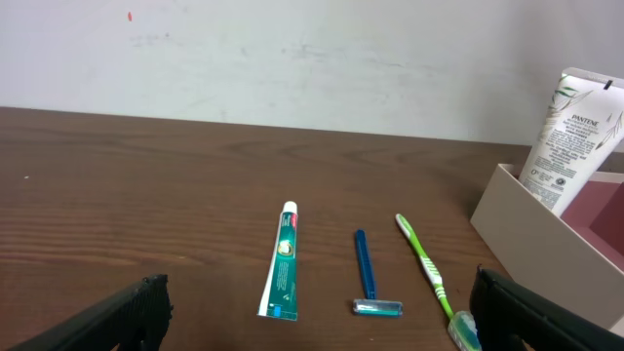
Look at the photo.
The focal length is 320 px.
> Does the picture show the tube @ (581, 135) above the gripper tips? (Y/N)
Y.
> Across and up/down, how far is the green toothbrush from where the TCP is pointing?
Right 12.5 cm / down 15.9 cm.
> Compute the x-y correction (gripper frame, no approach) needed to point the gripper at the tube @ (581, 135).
Right 25.4 cm / down 2.4 cm.
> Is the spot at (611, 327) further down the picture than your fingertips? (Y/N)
Y.
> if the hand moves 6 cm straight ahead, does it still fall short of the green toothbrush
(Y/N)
Y.
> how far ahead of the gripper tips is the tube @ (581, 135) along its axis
21.5 cm.
